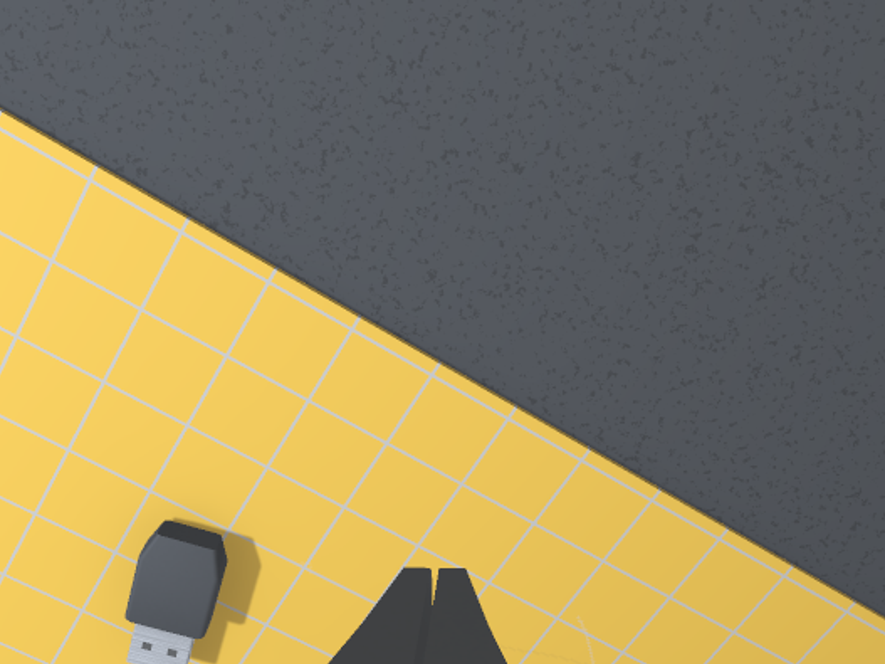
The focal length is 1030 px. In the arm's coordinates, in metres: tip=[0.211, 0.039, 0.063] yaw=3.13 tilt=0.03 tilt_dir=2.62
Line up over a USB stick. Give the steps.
USB stick: at (173, 595)
Going straight down, the gripper lands at: (460, 346)
Gap right in the image ≈ -0.057 m
Gap up in the image ≈ -0.050 m
Image right, in the arm's axes = (cos(yaw), sin(yaw)) = (cos(3.13), sin(3.13)) = (-1.000, 0.012)
Image up, in the arm's axes = (-sin(yaw), cos(yaw)) = (-0.012, -1.000)
Move = gap right × image right + gap up × image up = -0.057 × (-1.000, 0.012) + (-0.050) × (-0.012, -1.000) = (0.058, 0.049) m
Goal = tip + move = (0.211, 0.039) + (0.058, 0.049) = (0.269, 0.088) m
Length of the move = √(0.058² + 0.049²) = 0.076 m
Lined up already (within 0.02 m)? 0.076 ≥ 0.02, so no
